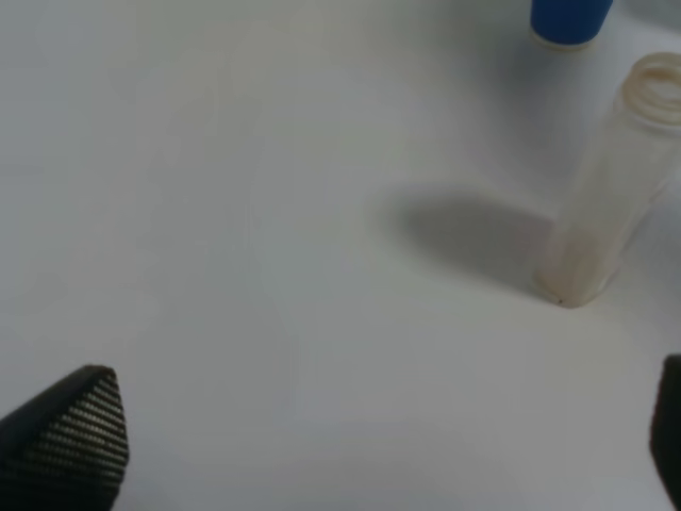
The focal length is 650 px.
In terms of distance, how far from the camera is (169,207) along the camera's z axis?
0.439 metres

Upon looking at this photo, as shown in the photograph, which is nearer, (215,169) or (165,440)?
(165,440)

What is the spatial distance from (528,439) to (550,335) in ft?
0.214

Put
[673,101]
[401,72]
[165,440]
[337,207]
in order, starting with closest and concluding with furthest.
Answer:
[673,101]
[165,440]
[337,207]
[401,72]

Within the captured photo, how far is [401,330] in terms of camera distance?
0.372m

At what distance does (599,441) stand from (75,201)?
35.7cm

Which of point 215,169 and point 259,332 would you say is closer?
point 259,332

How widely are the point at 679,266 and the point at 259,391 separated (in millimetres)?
263

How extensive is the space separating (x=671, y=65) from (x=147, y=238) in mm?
311

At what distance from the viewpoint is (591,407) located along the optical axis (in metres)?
0.340

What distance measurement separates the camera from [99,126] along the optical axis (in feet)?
1.623

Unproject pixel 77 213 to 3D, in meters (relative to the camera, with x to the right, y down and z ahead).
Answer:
(-0.176, -0.026, 0.438)

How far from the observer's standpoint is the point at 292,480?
0.318 metres

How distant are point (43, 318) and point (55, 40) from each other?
298 mm

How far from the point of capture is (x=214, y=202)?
441mm

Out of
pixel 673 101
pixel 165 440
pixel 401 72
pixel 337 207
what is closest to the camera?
pixel 673 101

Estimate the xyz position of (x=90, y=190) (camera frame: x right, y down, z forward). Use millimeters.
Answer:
(-172, -43, 452)

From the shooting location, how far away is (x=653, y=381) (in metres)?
0.347

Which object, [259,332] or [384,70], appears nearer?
[259,332]

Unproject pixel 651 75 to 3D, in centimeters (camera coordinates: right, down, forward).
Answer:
(13.2, -7.5, 27.6)

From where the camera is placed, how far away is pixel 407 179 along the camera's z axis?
1.476 ft

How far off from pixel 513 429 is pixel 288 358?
0.125m

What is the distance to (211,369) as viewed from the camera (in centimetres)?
35.9
